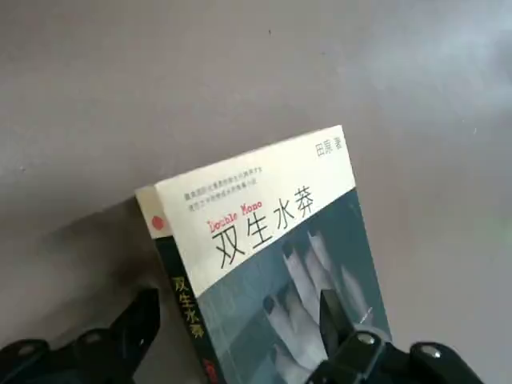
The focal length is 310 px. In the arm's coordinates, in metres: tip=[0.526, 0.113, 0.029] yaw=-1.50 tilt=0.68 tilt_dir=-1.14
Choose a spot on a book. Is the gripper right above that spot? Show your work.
Book: pixel (272, 265)
Spot straight below the gripper: (241, 297)
Offset right in the picture ≈ 0.019 m
Offset up in the picture ≈ 0.015 m
Picture right, in the arm's axes = (cos(yaw), sin(yaw)) = (cos(-1.50), sin(-1.50)) = (0.071, -0.997)
Picture up, in the arm's axes = (-sin(yaw), cos(yaw)) = (0.997, 0.071)
Move = offset right × picture right + offset up × picture up = 0.019 × (0.071, -0.997) + 0.015 × (0.997, 0.071) = (0.016, -0.018) m
Goal = tip + move = (0.526, 0.113) + (0.016, -0.018) = (0.542, 0.095) m
Distance to move = √(0.016² + (-0.018)²) = 0.024 m
Lined up (within 0.02 m)? 0.024 ≥ 0.02, so no
